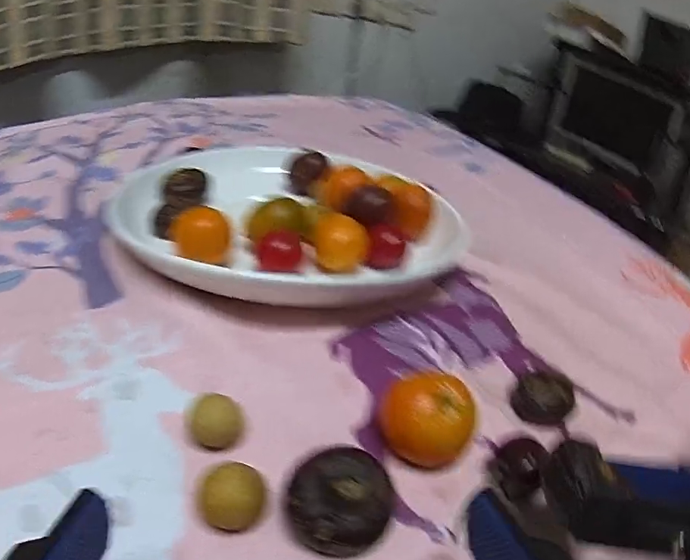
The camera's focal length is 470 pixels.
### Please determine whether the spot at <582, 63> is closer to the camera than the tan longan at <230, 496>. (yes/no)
No

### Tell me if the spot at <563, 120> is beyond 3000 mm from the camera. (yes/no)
No

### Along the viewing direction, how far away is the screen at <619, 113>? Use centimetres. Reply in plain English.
The range from the camera to the screen at <619, 113> is 129.4 cm.

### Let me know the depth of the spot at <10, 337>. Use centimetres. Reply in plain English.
The z-distance from the camera to the spot at <10, 337> is 20.8 cm.

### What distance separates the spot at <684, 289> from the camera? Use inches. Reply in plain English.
In this image, the depth of the spot at <684, 289> is roughly 16.0 in.

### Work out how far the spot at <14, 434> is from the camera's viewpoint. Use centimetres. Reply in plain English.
The camera sees the spot at <14, 434> at a depth of 15.8 cm.

